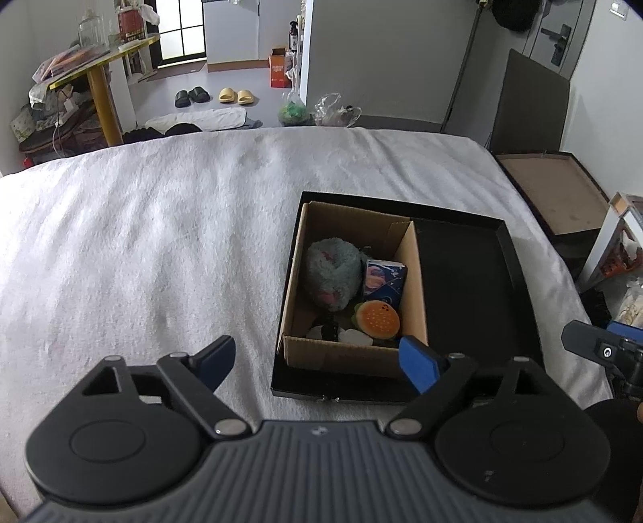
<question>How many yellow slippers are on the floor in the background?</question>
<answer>Two</answer>
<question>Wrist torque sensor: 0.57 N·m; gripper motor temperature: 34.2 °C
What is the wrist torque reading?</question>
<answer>0.57 N·m</answer>
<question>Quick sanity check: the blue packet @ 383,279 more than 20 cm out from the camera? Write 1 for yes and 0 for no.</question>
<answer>1</answer>
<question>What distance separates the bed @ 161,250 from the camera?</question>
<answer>about 43.8 cm</answer>
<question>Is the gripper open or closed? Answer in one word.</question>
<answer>Open</answer>
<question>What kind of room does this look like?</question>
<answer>A bedroom</answer>
